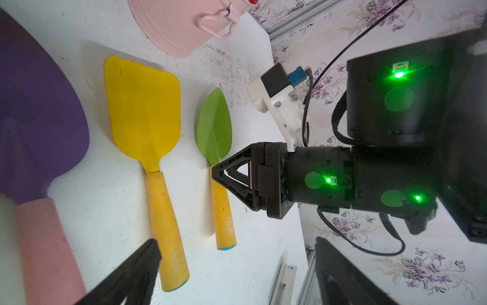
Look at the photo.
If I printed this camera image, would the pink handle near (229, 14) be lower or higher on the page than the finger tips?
higher
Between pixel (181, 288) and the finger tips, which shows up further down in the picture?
pixel (181, 288)
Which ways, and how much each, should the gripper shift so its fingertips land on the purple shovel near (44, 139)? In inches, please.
5.4 to the left, 1.6 up, 1.9 forward
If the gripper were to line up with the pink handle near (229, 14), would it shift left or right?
left
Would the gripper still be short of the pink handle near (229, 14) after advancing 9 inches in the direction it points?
no
